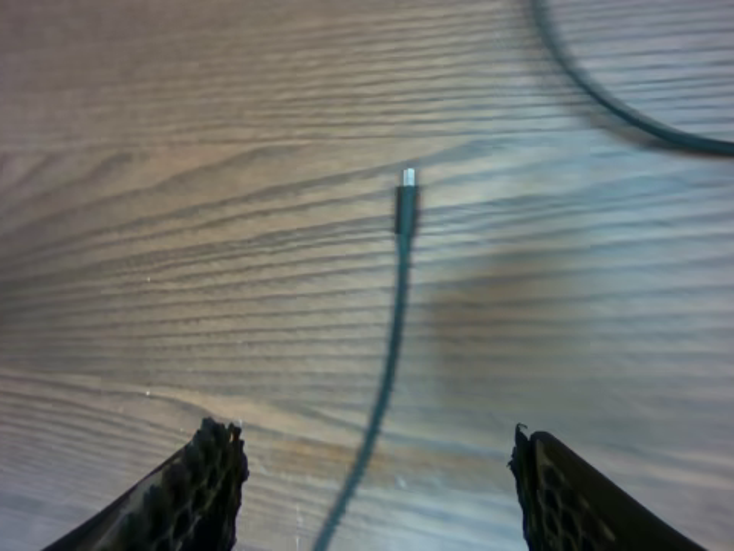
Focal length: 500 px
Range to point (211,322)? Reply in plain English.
Close to 24.5 cm.
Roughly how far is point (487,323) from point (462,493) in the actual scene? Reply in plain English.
I get 7.3 cm.
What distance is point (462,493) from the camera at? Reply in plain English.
20.9 cm, roughly.
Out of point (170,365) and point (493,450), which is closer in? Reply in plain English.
Closer: point (493,450)
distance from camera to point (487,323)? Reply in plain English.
Roughly 20.3 cm.
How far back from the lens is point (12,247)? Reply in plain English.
Close to 28.6 cm.
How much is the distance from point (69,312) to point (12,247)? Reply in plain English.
Roughly 5.4 cm.
